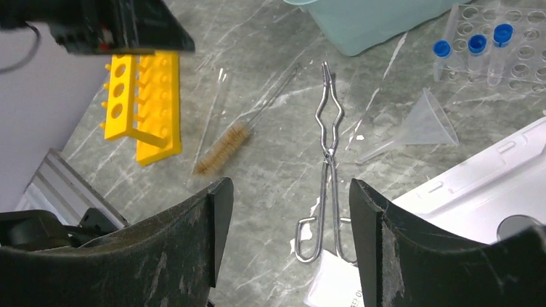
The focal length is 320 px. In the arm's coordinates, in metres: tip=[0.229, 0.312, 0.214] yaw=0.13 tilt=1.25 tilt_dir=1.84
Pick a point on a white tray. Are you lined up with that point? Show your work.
White tray: pixel (535, 178)
Spot straight below the gripper: (375, 228)
Error right in the image ≈ 0.145 m
Error up in the image ≈ 0.035 m
Image right, in the arm's axes = (cos(yaw), sin(yaw)) = (cos(0.13), sin(0.13)) = (0.992, 0.130)
Image up, in the arm's axes = (-sin(yaw), cos(yaw)) = (-0.130, 0.992)
Move = error right * image right + error up * image up = 0.145 * (0.992, 0.130) + 0.035 * (-0.130, 0.992) = (0.139, 0.054) m
Target = tip + move = (0.229, 0.312) + (0.139, 0.054) = (0.368, 0.366) m
Length of the move = sqrt(0.139^2 + 0.054^2) = 0.149 m
Lined up (within 0.02 m)? 0.149 >= 0.02, so no
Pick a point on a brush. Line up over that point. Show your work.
Brush: pixel (236, 135)
Spot straight below the gripper: (375, 228)
Error right in the image ≈ -0.168 m
Error up in the image ≈ 0.124 m
Image right, in the arm's axes = (cos(yaw), sin(yaw)) = (cos(0.13), sin(0.13)) = (0.992, 0.130)
Image up, in the arm's axes = (-sin(yaw), cos(yaw)) = (-0.130, 0.992)
Move = error right * image right + error up * image up = -0.168 * (0.992, 0.130) + 0.124 * (-0.130, 0.992) = (-0.183, 0.101) m
Target = tip + move = (0.229, 0.312) + (-0.183, 0.101) = (0.046, 0.413) m
Length of the move = sqrt((-0.183)^2 + 0.101^2) = 0.209 m
Already lined up (within 0.02 m)? 0.209 >= 0.02, so no
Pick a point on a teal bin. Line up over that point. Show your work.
Teal bin: pixel (364, 8)
Spot straight below the gripper: (375, 228)
Error right in the image ≈ 0.024 m, after correcting for the viewing angle (in raw pixels, the point is left of the landing spot)
Error up in the image ≈ 0.193 m
Image right, in the arm's axes = (cos(yaw), sin(yaw)) = (cos(0.13), sin(0.13)) = (0.992, 0.130)
Image up, in the arm's axes = (-sin(yaw), cos(yaw)) = (-0.130, 0.992)
Move = error right * image right + error up * image up = 0.024 * (0.992, 0.130) + 0.193 * (-0.130, 0.992) = (-0.001, 0.195) m
Target = tip + move = (0.229, 0.312) + (-0.001, 0.195) = (0.228, 0.507) m
Length of the move = sqrt((-0.001)^2 + 0.195^2) = 0.195 m
Already lined up (within 0.02 m)? 0.195 >= 0.02, so no
